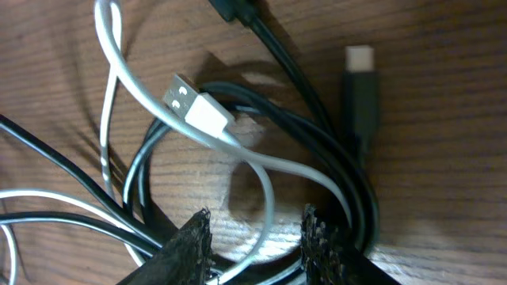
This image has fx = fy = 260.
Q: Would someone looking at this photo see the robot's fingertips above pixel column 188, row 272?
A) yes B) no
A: A)
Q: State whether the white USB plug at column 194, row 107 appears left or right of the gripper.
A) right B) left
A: B)
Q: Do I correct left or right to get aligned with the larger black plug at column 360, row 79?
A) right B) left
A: A)
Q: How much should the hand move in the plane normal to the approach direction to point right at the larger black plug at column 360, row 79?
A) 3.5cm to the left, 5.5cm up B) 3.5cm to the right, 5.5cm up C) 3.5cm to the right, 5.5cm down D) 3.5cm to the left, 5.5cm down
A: B)
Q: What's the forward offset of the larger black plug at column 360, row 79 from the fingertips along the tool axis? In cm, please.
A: 1.0cm
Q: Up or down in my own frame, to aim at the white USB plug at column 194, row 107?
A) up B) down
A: A)
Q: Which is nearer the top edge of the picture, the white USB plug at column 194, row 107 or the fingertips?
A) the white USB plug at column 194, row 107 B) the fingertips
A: A)
